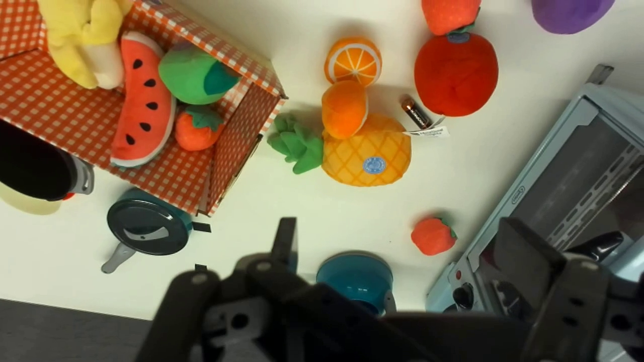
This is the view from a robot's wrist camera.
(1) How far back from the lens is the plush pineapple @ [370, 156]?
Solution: Roughly 38.2 centimeters.
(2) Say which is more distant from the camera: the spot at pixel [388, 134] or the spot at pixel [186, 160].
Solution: The spot at pixel [186, 160].
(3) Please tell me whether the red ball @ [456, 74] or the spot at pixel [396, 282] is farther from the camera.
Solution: The spot at pixel [396, 282].
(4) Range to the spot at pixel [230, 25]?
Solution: Roughly 38.6 centimeters.
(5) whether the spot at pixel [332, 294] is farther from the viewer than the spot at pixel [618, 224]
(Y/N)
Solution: N.
